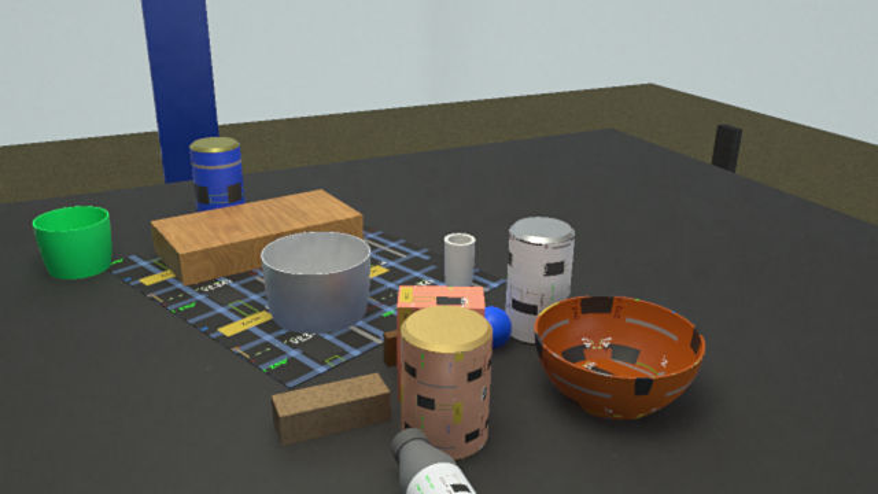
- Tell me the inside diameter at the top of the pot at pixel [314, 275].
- 11.5 cm.
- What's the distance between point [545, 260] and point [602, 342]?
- 10.2 cm.
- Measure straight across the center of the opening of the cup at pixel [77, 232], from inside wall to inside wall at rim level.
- 8.2 cm.
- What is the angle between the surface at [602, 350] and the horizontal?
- 51°.
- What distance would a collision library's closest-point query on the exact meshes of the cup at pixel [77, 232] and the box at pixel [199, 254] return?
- 5.0 cm.
